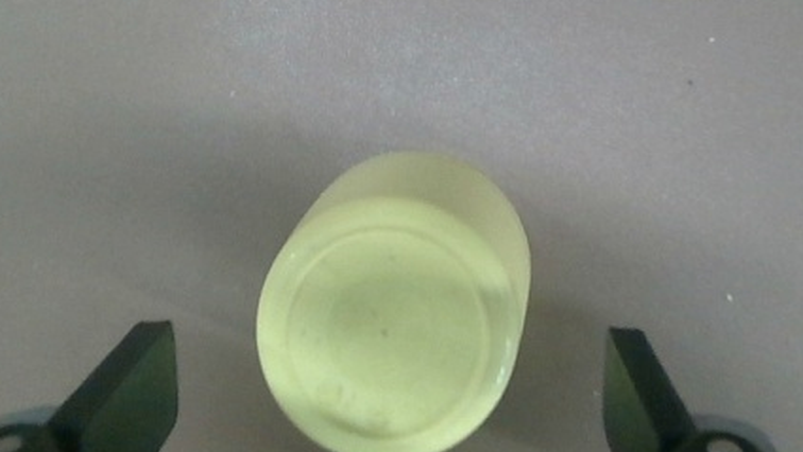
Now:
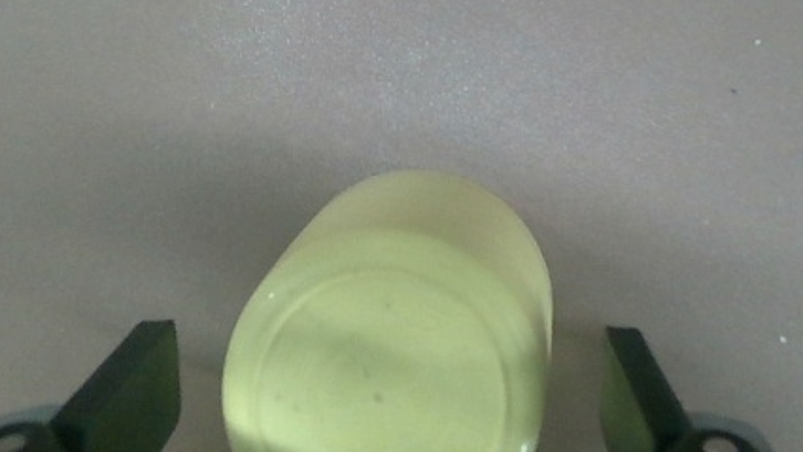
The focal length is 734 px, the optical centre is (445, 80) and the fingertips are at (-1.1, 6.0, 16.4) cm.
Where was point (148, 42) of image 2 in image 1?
[174, 38]
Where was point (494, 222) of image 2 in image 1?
[480, 193]
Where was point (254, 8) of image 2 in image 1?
[268, 8]
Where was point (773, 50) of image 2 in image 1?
[725, 46]
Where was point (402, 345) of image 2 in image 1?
[403, 290]
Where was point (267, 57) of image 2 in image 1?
[280, 51]
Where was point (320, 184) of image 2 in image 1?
[328, 163]
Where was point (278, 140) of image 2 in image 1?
[290, 125]
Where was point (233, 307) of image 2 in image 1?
[254, 270]
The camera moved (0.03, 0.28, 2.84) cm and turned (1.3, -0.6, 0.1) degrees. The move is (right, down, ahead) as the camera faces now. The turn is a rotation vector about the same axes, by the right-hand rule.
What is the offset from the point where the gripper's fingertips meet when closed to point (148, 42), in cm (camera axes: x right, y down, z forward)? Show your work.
In image 1: (174, 38)
Lens distortion: small
With the camera's turn undone = (174, 38) rotated by (-1.3, 0.6, -0.1) degrees = (183, 55)
Shift in x = 183 - 148 = 35 px
Pixels from centre = 183 - 445 = -262 px
Depth = (focal length * move right - pixels from centre * move ahead) / shift = (734 * 0.03 - (-262) * 2.84) / 35 = (22.02 - (-744.08)) / 35 = 766.1 / 35 = 21.9 cm
Right of the camera = (x - centre x) * depth / focal length = (148 - 445) * 21.9 / 734 = -8.9 cm
Down from the camera = (y - centre y) * depth / focal length = (42 - 80) * 21.9 / 734 = -1.1 cm
Offset = (right, down, depth) - fingertips = (-8.9, -1.1, 21.9) - (-1.1, 6.0, 16.4) = (-7.8, -7.1, 5.5) cm
If I closed now, would that point be between the fingertips? no
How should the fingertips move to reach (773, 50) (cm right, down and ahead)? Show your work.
In image 1: (725, 46)
Lens distortion: small
With the camera's turn undone = (725, 46) rotated by (-1.3, 0.6, -0.1) degrees = (734, 62)
Shift in x = 734 - 773 = -39 px
Pixels from centre = 734 - 445 = 289 px
Depth = (focal length * move right - pixels from centre * move ahead) / shift = (734 * 0.03 - 289 * 2.84) / (-39) = (22.02 - 820.76) / (-39) = -798.74 / (-39) = 20.5 cm
Right of the camera = (x - centre x) * depth / focal length = (773 - 445) * 20.5 / 734 = 9.2 cm
Down from the camera = (y - centre y) * depth / focal length = (50 - 80) * 20.5 / 734 = -0.8 cm
Offset = (right, down, depth) - fingertips = (9.2, -0.8, 20.5) - (-1.1, 6.0, 16.4) = (10.3, -6.8, 4.1) cm
If I closed now, would that point be between the fingertips? no
